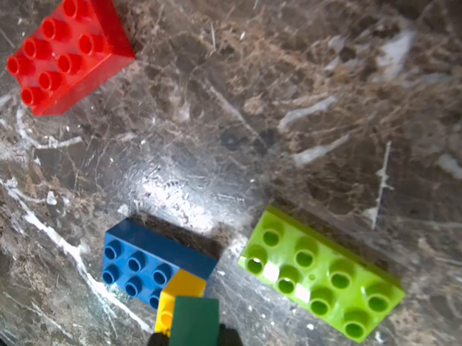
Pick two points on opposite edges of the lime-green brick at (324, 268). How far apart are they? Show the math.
True size: about 3.2 cm
Opposite edges: (300, 305), (340, 245)
Size in pixels = sqrt((340 - 300)^2 + (305 - 245)^2) = 72 px
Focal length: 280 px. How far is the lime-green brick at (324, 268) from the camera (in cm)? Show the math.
Depth = focal length * true size / size in pixels = 280 * 3.2 / 72 = 12.4 cm
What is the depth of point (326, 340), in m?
0.143
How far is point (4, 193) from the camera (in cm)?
21.6
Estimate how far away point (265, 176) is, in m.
0.133
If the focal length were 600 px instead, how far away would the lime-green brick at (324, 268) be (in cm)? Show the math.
Depth = focal length * true size / size in pixels = 600 * 3.2 / 72 = 26.7 cm
